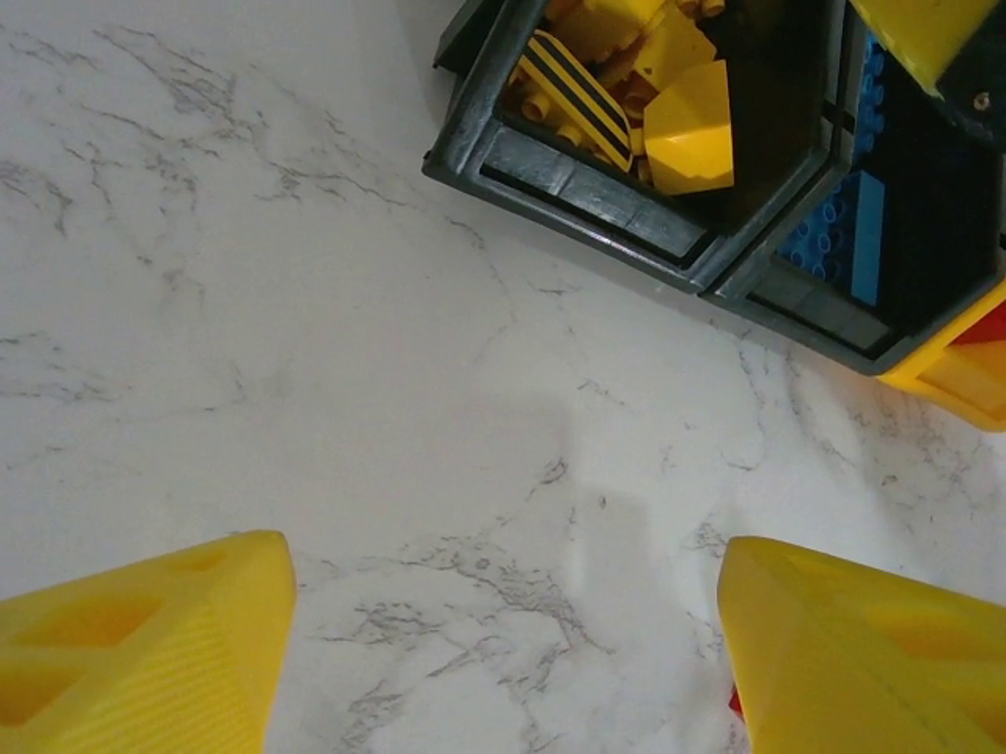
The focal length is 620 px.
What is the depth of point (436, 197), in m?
0.224
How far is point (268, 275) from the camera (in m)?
0.194
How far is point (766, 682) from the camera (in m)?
0.079
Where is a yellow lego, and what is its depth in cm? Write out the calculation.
Position in the image: (686, 124)
Edge pixels: (683, 72), (693, 193)
Size in the image = sqrt((693 - 683)^2 + (193 - 72)^2) = 121 px
True size: about 4.2 cm
Depth = focal length * true size / size in the image = 620 * 4.2 / 121 = 21.5 cm
